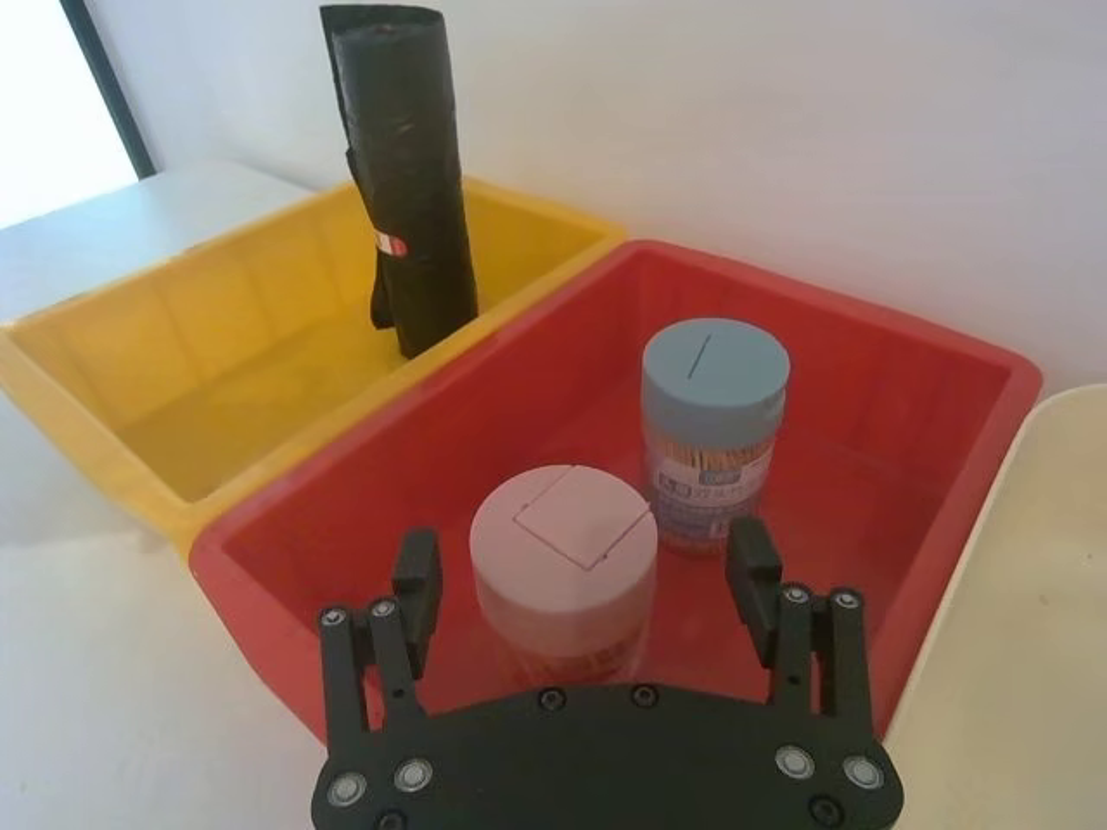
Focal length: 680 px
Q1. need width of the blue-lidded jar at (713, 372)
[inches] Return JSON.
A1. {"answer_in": 1.7}

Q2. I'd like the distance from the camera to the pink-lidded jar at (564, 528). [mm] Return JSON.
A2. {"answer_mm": 176}

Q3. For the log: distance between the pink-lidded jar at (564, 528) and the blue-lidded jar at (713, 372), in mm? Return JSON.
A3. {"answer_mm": 82}

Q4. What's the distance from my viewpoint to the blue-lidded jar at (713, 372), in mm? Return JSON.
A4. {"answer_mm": 224}

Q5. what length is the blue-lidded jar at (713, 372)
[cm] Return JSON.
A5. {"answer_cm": 8.2}

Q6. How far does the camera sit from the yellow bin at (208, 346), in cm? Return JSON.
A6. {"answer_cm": 36.5}

